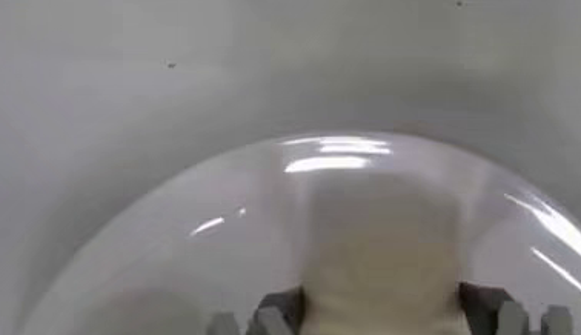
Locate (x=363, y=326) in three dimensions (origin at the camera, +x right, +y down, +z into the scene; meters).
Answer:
(0.033, 0.072, 0.225)

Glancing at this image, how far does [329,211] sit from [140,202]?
8.4 cm

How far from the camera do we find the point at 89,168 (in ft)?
0.884

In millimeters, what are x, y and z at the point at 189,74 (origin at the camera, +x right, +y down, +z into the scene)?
(-50, -47, 272)

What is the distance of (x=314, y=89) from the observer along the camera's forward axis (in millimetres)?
265

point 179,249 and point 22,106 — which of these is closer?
point 179,249

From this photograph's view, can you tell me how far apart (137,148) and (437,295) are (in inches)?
6.46

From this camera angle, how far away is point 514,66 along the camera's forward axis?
10.11 inches

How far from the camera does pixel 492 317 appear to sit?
0.609ft

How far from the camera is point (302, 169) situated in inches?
9.39

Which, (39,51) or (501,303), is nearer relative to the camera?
(501,303)

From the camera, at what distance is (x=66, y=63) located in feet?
0.911

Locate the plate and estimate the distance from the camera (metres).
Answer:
(156,298), 0.245 metres

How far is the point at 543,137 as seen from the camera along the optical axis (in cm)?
25.0

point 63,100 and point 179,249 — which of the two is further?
point 63,100

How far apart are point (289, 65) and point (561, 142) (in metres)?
0.148

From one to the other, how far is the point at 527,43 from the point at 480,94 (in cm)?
3.9

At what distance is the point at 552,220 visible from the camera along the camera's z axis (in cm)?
22.5
